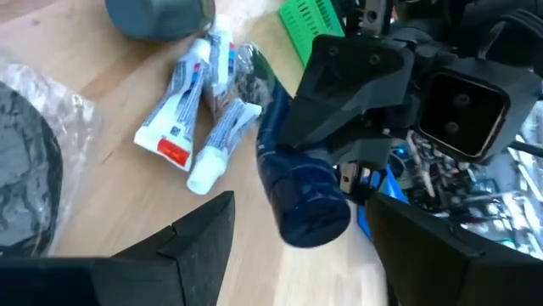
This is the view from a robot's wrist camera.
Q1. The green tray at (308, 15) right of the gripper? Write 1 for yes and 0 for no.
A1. 1

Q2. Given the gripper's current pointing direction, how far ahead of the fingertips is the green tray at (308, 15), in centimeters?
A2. The green tray at (308, 15) is 32.7 cm ahead.

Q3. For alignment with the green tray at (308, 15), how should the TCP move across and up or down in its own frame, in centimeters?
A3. The alignment correction needed for the green tray at (308, 15) in gripper coordinates is 3.8 cm to the right and 10.3 cm up.

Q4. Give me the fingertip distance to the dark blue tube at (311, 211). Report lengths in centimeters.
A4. The dark blue tube at (311, 211) is 1.2 cm away.

